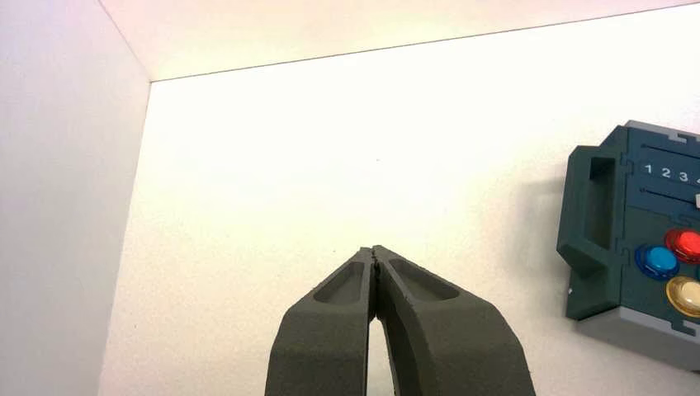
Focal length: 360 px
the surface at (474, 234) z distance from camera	42.4 cm.
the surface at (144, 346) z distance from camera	38.6 cm.
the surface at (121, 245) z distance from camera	44.5 cm.
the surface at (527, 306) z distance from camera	38.2 cm.
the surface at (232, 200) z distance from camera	46.7 cm.
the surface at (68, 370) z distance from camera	35.1 cm.
